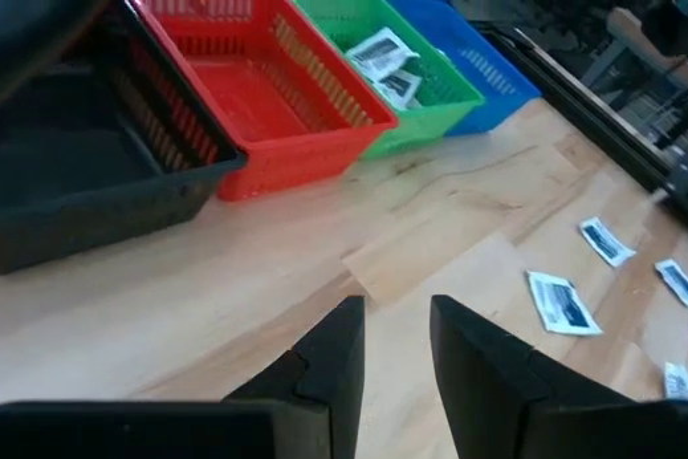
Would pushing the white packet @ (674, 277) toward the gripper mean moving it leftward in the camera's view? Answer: yes
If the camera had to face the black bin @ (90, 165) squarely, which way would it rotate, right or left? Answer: left
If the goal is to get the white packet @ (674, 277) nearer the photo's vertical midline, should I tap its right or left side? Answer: right
